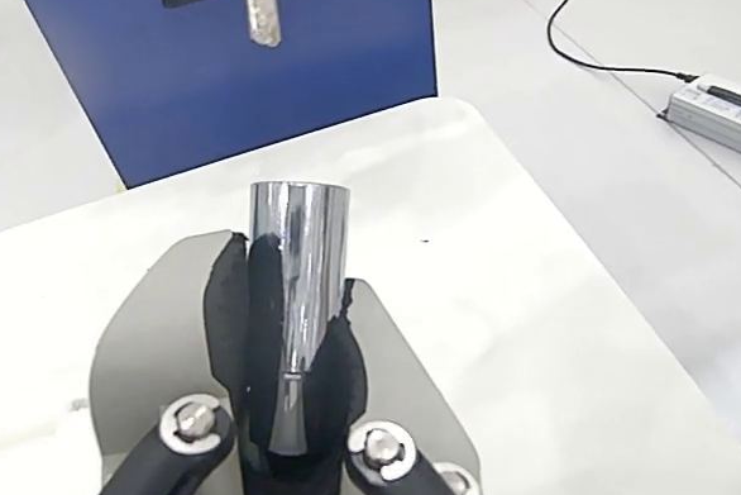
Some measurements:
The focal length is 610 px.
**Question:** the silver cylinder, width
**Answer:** 1.5 centimetres.

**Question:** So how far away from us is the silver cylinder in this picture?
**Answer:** 11.7 centimetres.

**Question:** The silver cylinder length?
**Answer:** 5.2 centimetres.

